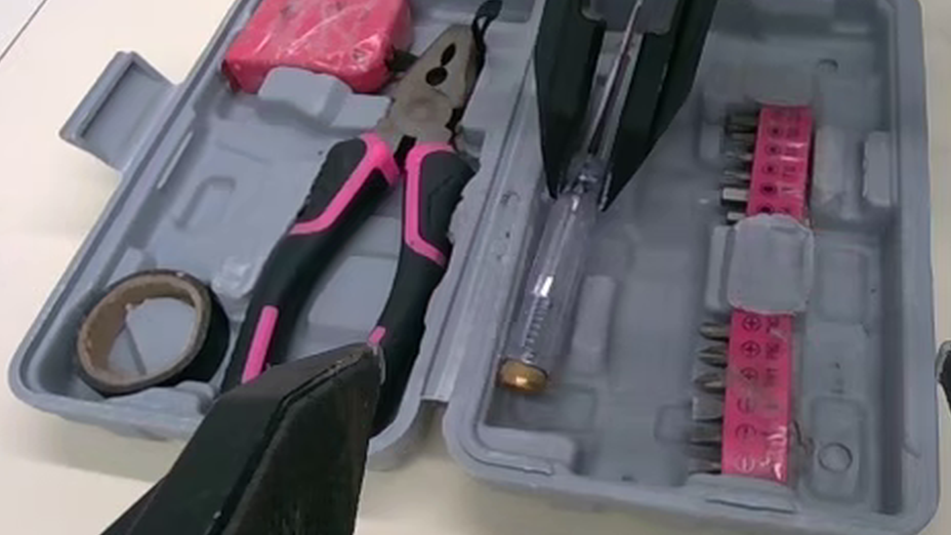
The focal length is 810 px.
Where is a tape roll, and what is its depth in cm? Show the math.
Position in the image: (201, 359)
Edge pixels: (76, 343), (225, 317)
Apparent span = √((225 − 76)² + (343 − 317)²) = 151 px
Physical span ≈ 4.1 cm
Depth = focal length × physical span / apparent span = 810 × 4.1 / 151 = 22.0 cm
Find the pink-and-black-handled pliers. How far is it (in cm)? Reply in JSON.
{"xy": [410, 144], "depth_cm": 26.0}
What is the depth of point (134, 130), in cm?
26.2
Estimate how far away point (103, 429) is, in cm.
21.9
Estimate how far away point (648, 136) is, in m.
0.21
